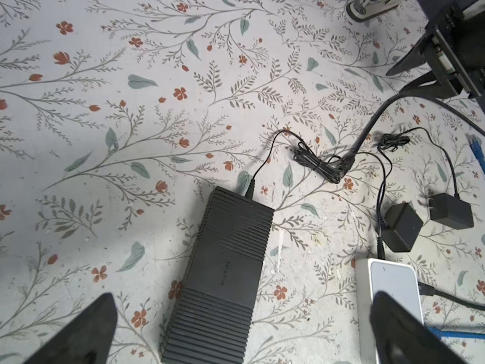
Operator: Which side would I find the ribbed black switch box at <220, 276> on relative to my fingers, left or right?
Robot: Left
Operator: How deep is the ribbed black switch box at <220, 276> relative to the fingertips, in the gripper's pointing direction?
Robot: 101 mm
